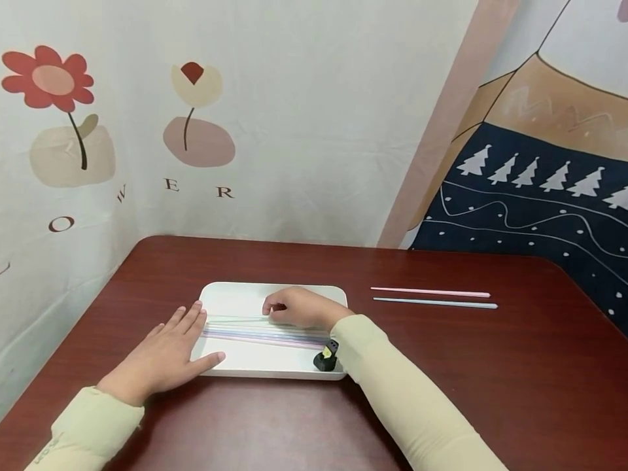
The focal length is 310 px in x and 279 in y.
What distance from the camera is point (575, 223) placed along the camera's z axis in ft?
2.338

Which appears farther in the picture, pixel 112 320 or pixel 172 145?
pixel 172 145

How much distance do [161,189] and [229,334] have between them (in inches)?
15.23

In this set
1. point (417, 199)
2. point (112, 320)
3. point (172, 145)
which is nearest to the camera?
point (112, 320)

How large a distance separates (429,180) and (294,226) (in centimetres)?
29.9

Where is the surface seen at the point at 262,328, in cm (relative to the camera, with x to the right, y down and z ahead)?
(-9.2, 18.3, 54.1)

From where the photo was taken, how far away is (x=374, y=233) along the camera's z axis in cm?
73.5

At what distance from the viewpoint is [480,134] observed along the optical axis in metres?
0.593

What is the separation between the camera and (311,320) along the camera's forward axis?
1.614 ft

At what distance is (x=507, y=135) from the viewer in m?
0.591

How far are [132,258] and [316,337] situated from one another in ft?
1.479

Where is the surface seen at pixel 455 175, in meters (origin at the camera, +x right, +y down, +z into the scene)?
(0.287, -0.136, 0.651)

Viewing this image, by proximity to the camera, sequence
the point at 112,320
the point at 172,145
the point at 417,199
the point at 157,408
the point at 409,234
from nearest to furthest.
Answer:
the point at 157,408 < the point at 112,320 < the point at 172,145 < the point at 417,199 < the point at 409,234

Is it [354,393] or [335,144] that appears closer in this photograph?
[354,393]

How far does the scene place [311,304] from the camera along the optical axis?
49.6cm

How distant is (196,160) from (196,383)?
1.467ft

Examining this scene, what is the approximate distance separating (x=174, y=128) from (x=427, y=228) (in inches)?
23.58

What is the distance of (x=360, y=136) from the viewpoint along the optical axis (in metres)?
0.581

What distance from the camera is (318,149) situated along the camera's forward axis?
0.593 meters

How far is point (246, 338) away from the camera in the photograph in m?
0.515

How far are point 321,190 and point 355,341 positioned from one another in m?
0.344

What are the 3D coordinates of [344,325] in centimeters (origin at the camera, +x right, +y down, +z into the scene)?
(4.4, 14.6, 45.7)

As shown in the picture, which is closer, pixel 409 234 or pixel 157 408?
pixel 157 408
